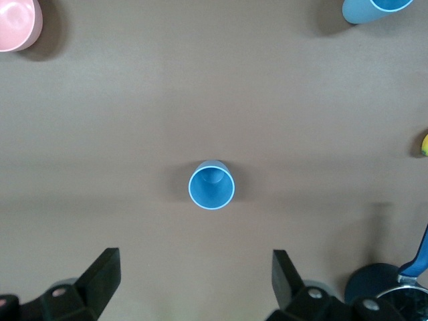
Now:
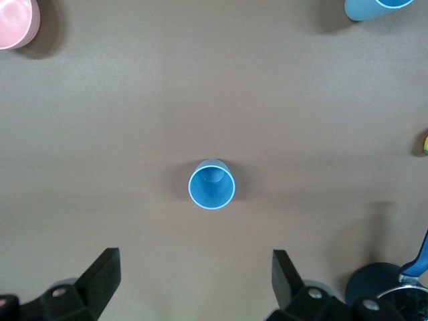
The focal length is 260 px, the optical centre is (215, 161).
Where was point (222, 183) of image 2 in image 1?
[222, 184]
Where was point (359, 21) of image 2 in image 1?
[357, 24]
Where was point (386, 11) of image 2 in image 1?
[383, 14]
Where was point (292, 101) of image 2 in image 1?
[291, 103]
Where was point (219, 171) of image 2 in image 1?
[218, 172]
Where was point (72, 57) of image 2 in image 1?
[74, 59]
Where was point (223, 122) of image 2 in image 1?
[222, 123]
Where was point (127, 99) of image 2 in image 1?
[128, 100]
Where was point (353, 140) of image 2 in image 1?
[351, 141]
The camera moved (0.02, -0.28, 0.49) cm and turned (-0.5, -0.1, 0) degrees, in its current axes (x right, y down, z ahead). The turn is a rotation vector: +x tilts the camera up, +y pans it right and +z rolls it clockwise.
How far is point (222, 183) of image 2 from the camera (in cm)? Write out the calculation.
Same point in image 1: (222, 184)
Lens distortion: small
Without the rotation = (222, 184) rotated by (0.5, 0.1, 0) degrees = (222, 182)
Shift in y = 182 - 183 = -1 px, too small to triangulate
Depth by eye ≈ 52.0 cm
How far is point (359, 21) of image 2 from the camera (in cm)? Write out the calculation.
Same point in image 1: (357, 24)
Lens distortion: small
Without the rotation = (357, 24) rotated by (0.5, 0.1, 0) degrees = (358, 21)
Shift in x = 358 - 359 = -1 px, too small to triangulate
Depth by eye ≈ 46.9 cm
